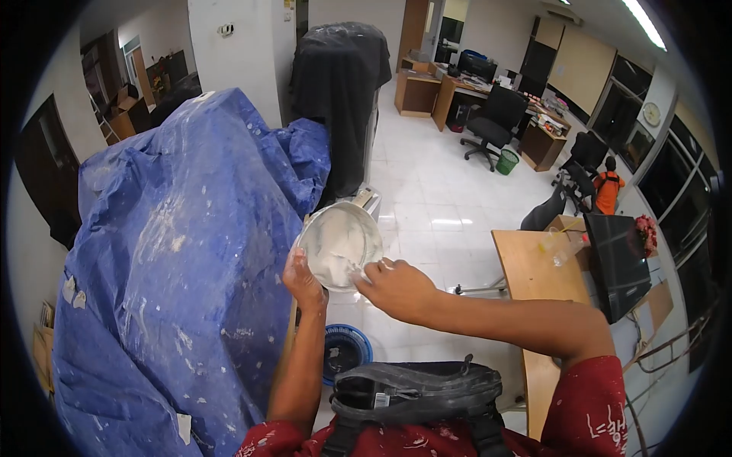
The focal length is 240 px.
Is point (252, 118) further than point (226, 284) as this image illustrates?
Yes

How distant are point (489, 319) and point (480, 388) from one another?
9.4 cm

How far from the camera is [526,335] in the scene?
22.0 cm

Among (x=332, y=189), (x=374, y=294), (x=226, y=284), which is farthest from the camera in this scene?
(x=332, y=189)

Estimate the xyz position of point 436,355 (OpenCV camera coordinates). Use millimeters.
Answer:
(444, 823, 1342)

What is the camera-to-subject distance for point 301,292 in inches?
14.79

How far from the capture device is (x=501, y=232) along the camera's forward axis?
934mm

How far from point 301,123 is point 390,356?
1.421m

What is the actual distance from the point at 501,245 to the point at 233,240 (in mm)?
1000

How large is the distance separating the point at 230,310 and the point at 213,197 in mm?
302

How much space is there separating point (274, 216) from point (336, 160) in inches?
22.79

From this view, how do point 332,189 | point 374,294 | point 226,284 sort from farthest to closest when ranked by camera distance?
1. point 332,189
2. point 226,284
3. point 374,294

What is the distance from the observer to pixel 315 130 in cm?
106.9

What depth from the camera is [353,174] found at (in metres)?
1.287

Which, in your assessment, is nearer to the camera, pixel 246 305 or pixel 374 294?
pixel 374 294

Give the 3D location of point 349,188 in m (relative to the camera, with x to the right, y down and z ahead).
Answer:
(-0.105, -0.235, 1.310)

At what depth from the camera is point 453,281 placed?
1.585 m

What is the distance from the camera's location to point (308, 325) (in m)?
0.377

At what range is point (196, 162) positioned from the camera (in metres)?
0.554

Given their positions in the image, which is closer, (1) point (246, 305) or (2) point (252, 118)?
(1) point (246, 305)

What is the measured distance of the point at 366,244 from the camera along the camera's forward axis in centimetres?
51.8

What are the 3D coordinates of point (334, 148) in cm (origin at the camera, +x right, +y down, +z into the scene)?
(-16.8, -40.8, 110.5)

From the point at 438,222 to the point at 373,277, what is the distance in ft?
5.622
